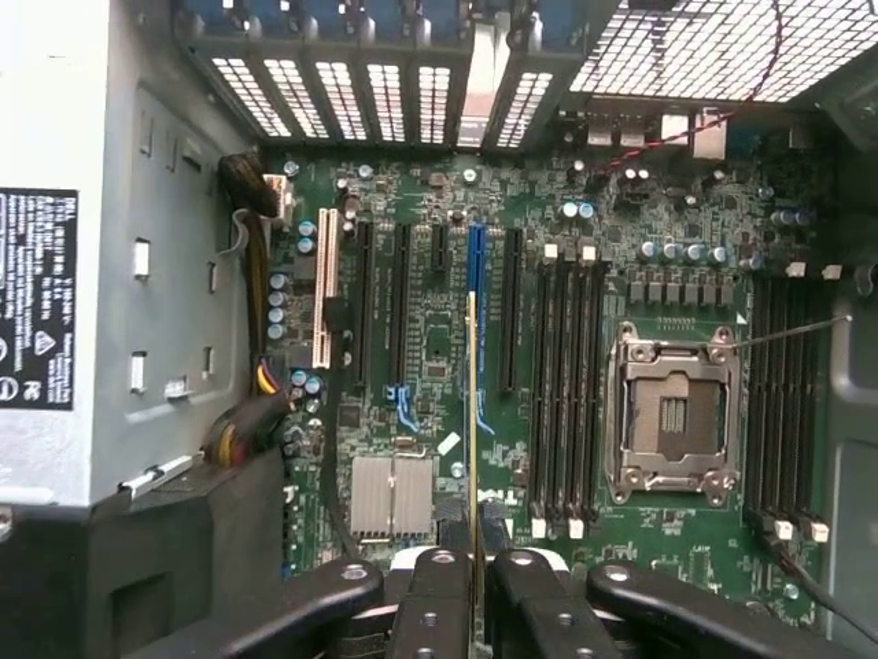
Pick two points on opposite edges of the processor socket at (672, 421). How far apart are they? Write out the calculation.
Real size ≈ 8.3 cm
Endpoints: (671, 490), (675, 342)
Size in the image = √((675 - 671)² + (490 - 342)²) = 148 px
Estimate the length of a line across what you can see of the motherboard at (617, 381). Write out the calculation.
Real size ≈ 31.2 cm
Endpoints: (272, 368), (824, 389)
Size in the image = √((824 - 272)² + (389 - 368)²) = 552 px
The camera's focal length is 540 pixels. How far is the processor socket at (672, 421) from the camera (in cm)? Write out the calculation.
Depth = focal length · real size / size in the image = 540 · 8.3 / 148 = 30.3 cm
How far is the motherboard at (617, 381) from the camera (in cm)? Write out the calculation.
Depth = focal length · real size / size in the image = 540 · 31.2 / 552 = 30.5 cm
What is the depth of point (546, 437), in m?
0.30
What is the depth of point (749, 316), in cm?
30.8
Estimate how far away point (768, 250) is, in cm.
30.7
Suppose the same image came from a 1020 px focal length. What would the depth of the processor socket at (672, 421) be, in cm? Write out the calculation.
Depth = focal length · real size / size in the image = 1020 · 8.3 / 148 = 57.2 cm
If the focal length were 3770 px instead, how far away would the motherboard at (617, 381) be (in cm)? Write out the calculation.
Depth = focal length · real size / size in the image = 3770 · 31.2 / 552 = 213.1 cm
